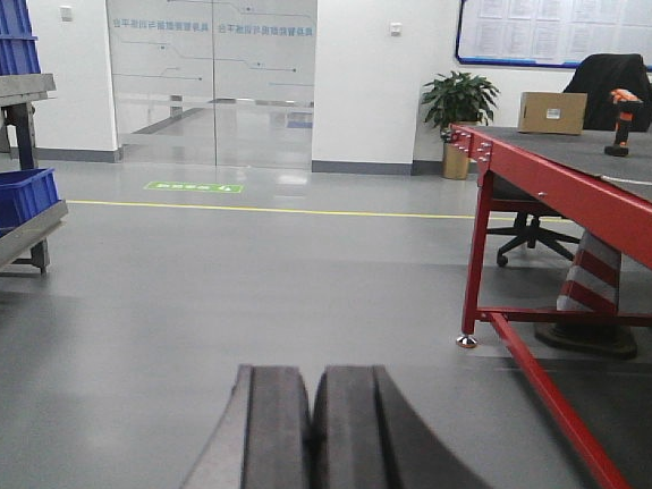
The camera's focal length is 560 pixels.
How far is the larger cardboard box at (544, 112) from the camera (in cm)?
214.2
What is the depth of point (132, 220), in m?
3.523
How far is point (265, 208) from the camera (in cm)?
394.9
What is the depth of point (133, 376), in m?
1.831
